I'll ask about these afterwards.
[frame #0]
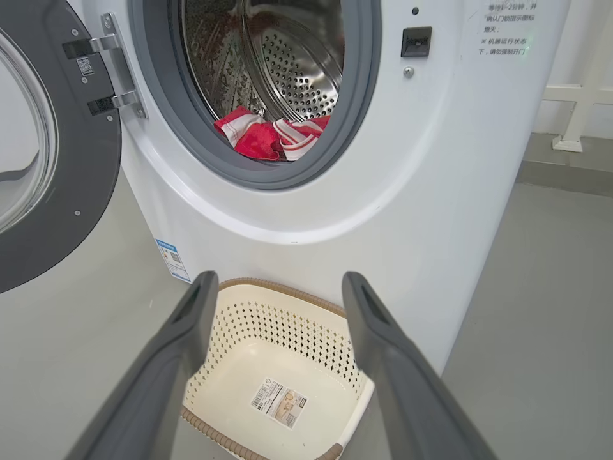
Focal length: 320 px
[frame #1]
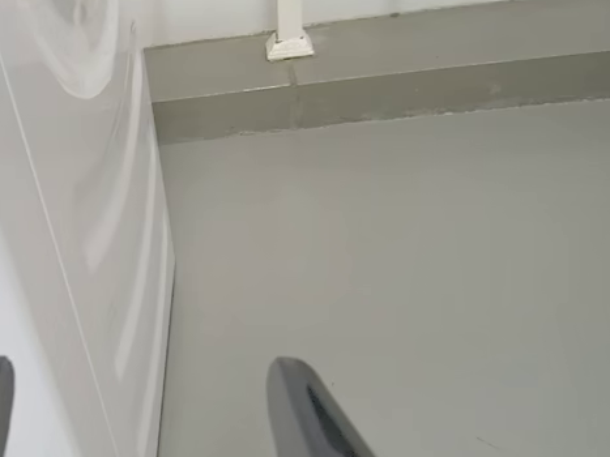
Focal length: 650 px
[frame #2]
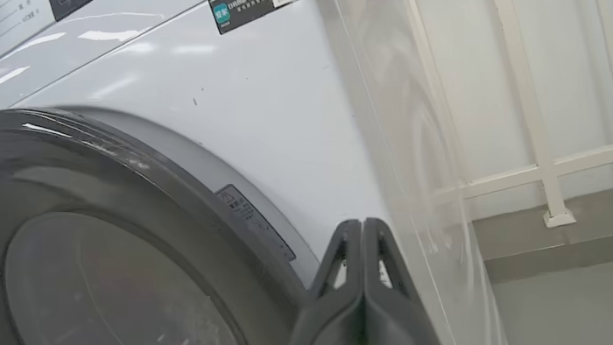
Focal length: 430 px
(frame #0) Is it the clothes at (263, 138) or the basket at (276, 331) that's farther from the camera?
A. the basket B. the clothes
A
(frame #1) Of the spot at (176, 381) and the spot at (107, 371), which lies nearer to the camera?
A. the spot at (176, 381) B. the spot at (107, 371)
B
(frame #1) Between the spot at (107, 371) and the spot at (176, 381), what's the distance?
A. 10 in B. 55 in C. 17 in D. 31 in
A
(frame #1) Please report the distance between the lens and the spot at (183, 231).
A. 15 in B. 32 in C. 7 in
B
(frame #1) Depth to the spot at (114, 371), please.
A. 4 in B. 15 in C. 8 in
B
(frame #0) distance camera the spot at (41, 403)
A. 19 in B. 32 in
A
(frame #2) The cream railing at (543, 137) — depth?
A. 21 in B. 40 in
B
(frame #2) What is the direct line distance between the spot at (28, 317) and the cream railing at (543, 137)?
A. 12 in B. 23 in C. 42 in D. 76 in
C
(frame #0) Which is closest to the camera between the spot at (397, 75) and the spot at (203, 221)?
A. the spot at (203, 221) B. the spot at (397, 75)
B
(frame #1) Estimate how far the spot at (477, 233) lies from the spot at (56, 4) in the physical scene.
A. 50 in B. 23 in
B
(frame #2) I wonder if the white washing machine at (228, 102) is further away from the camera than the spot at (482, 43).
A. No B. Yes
A
